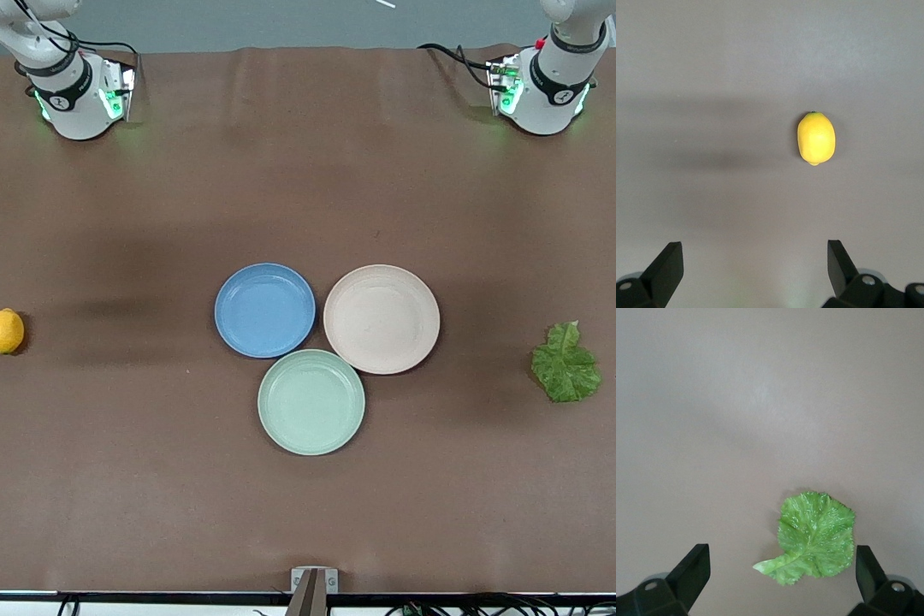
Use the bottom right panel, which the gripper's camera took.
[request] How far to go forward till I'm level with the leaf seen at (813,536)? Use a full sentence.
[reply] The remaining forward travel before the fingers are even with the leaf seen at (813,536) is 19 cm.
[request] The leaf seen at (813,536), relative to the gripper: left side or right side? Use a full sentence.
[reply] To grasp the leaf seen at (813,536), the jaws have to slide right.
